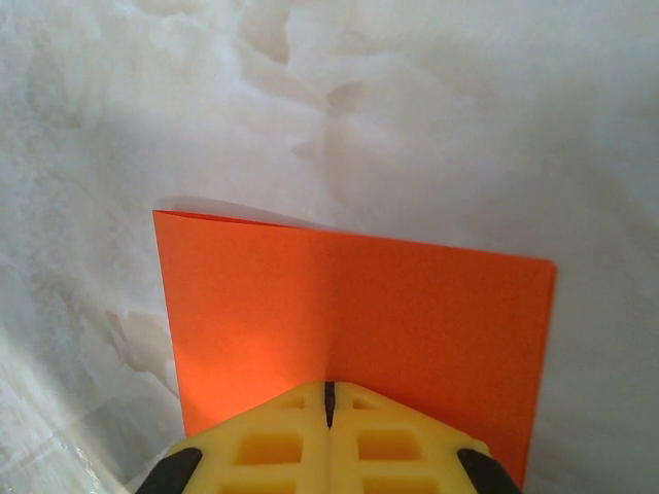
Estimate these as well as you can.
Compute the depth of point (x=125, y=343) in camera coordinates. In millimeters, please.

about 147 millimeters

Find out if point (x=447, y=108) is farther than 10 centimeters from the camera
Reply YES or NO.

NO

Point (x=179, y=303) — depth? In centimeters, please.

about 11.8 centimeters

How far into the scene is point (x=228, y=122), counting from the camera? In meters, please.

about 0.093 meters

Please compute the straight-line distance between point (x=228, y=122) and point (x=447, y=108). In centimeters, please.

about 5.1 centimeters

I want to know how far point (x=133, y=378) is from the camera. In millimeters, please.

about 150 millimeters

